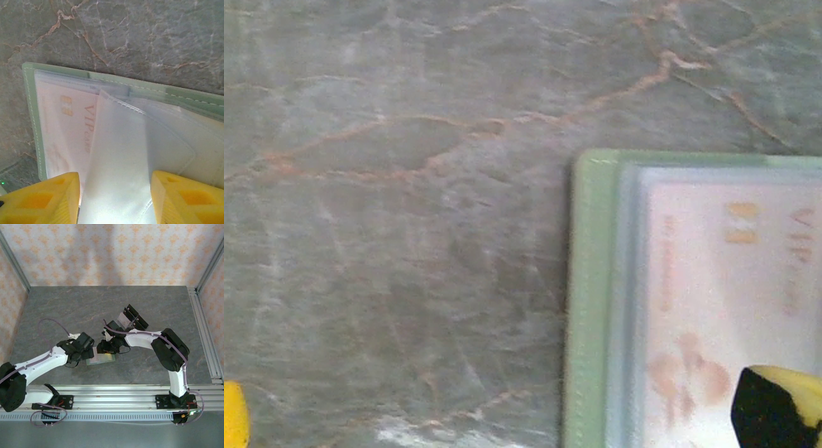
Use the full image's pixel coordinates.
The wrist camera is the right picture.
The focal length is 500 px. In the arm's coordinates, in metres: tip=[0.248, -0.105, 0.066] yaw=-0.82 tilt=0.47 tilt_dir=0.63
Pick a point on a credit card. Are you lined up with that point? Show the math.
Credit card: pixel (729, 285)
Going straight down, the gripper lands at: (479, 327)
Gap right in the picture ≈ 0.071 m
Gap up in the picture ≈ 0.013 m
Picture right, in the arm's axes = (cos(yaw), sin(yaw)) = (cos(-0.82), sin(-0.82)) = (0.682, -0.731)
Picture up, in the arm's axes = (-sin(yaw), cos(yaw)) = (0.731, 0.682)
Move = gap right × picture right + gap up × picture up = 0.071 × (0.682, -0.731) + 0.013 × (0.731, 0.682) = (0.058, -0.043) m
New position = tip + move = (0.248, -0.105) + (0.058, -0.043) = (0.306, -0.148) m
Distance to move = √(0.058² + (-0.043)²) = 0.072 m
Lined up (within 0.02 m)? 0.072 ≥ 0.02, so no
